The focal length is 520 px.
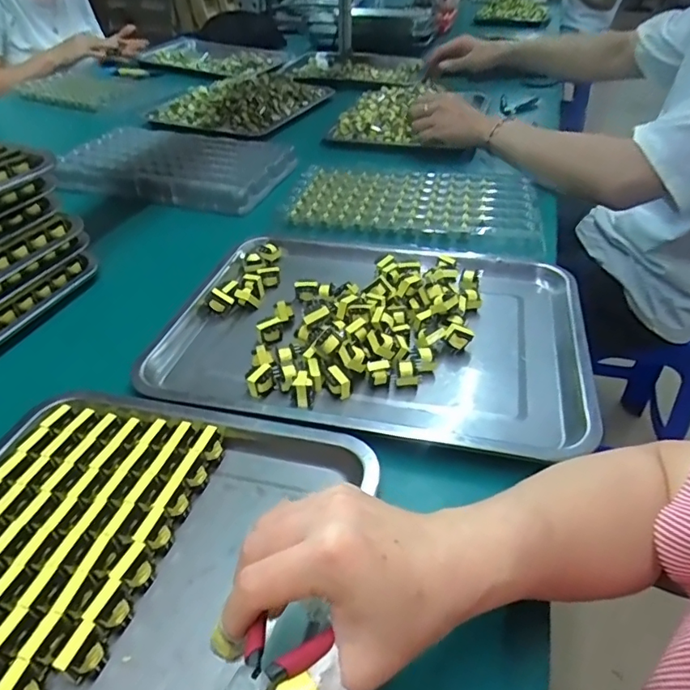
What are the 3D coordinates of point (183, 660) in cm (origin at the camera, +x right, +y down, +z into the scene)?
(-9.1, 17.7, 29.2)

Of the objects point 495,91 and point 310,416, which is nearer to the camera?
point 310,416

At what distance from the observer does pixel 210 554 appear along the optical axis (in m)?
0.34

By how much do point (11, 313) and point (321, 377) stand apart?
340 millimetres

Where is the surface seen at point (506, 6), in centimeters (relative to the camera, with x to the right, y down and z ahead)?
(60.1, -125.7, 193.2)

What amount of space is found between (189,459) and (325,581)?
0.19m

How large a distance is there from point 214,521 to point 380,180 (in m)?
0.57

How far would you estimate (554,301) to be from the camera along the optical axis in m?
0.55

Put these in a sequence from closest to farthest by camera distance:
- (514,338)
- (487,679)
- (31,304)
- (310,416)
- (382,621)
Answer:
(382,621) → (487,679) → (310,416) → (514,338) → (31,304)

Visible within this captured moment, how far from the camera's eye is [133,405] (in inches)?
16.87

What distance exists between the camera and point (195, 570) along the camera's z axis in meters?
0.34

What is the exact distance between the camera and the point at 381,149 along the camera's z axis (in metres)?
0.89

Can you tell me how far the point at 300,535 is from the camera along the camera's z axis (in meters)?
0.23

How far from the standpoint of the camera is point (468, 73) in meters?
1.08

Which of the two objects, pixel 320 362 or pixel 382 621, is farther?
pixel 320 362

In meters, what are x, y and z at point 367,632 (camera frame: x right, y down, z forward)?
(0.009, 0.117, 0.212)

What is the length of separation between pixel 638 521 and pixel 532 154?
0.65m

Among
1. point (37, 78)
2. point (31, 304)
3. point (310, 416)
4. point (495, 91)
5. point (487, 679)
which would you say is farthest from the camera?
point (37, 78)

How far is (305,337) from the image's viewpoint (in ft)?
1.62

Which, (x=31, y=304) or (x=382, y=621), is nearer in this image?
(x=382, y=621)

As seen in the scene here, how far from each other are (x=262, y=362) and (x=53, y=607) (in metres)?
0.23

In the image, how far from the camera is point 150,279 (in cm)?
66.0

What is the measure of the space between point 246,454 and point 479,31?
2.09 m
